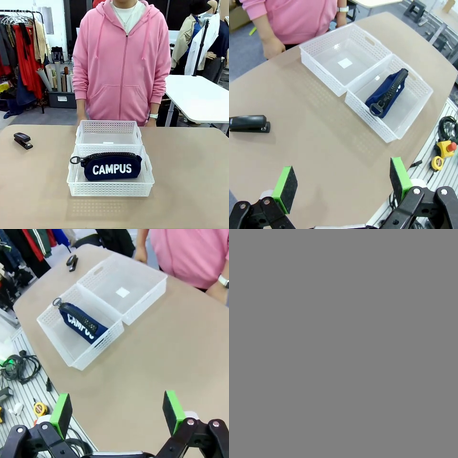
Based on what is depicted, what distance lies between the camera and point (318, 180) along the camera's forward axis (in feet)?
1.406

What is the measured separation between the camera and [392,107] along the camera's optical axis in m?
0.602

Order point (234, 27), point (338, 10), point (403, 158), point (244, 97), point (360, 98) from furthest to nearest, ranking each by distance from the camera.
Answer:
point (234, 27)
point (338, 10)
point (360, 98)
point (403, 158)
point (244, 97)

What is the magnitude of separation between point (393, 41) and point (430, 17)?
12.041ft

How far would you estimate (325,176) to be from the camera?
17.28 inches

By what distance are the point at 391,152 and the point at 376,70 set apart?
28.7cm

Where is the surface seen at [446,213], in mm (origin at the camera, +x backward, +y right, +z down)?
(-71, 56, 52)

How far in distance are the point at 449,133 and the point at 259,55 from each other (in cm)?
187.2

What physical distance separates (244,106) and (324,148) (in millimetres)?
273

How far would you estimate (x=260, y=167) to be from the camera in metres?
0.402

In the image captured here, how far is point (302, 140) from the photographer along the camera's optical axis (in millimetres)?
468

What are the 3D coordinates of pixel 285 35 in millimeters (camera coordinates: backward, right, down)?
(-699, -257, -363)

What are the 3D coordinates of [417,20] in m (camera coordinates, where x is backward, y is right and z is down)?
(-3.034, 1.572, -1.945)

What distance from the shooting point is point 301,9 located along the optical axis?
2.004 feet

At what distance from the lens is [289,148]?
0.446 meters

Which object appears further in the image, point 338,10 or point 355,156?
point 338,10

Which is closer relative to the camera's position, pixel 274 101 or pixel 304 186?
pixel 304 186

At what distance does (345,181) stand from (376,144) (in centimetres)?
15.0

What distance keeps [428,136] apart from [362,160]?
0.946 feet

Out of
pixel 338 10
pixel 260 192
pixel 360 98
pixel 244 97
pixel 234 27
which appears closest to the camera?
pixel 260 192

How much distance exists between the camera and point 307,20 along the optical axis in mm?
669

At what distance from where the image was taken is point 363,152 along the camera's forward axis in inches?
19.66

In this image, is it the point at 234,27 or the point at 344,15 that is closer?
the point at 344,15
